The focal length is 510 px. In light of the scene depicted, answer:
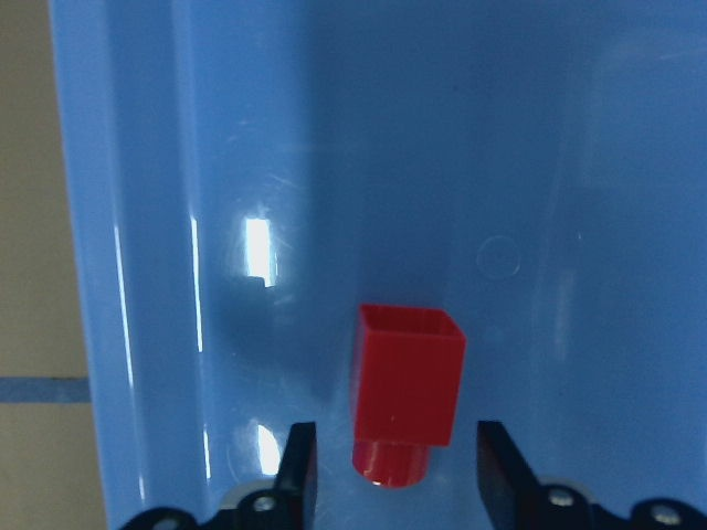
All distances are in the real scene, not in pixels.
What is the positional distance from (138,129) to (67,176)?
0.022m

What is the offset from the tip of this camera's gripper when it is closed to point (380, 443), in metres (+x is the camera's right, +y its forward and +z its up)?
(-0.005, -0.002, 0.003)

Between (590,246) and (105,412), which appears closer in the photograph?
(105,412)

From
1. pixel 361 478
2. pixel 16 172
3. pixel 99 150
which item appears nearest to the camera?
pixel 99 150

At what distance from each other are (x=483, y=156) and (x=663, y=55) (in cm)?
6.8

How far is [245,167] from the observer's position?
16.2 centimetres

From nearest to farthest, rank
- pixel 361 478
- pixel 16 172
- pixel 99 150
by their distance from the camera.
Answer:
pixel 99 150
pixel 16 172
pixel 361 478

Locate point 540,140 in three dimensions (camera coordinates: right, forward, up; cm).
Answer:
(6.1, 17.1, 4.2)

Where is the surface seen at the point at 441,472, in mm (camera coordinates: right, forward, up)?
(32, 190, -76)

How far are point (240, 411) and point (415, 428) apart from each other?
62 millimetres

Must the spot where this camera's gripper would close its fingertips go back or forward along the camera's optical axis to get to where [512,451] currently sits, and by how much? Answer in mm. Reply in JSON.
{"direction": "back", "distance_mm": 26}

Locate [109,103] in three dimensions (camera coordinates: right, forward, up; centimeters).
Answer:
(-6.2, 12.9, 4.1)

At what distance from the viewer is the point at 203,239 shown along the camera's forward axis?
16.4cm

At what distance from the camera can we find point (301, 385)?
0.585 feet

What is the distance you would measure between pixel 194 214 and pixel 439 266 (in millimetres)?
82

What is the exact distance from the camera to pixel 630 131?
17.3 cm

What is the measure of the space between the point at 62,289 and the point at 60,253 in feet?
0.040

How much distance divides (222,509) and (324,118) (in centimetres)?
11.4

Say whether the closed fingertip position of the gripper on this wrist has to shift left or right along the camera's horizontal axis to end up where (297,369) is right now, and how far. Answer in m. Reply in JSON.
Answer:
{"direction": "left", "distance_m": 0.033}

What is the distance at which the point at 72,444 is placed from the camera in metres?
0.177

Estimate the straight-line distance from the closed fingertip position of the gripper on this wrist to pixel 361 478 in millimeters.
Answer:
36

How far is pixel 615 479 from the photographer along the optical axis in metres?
0.196

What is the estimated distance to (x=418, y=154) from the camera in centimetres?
16.8

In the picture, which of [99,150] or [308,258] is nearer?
[99,150]

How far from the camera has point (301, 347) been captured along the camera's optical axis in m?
0.176

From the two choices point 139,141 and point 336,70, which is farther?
point 336,70

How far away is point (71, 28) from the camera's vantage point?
12.7 cm
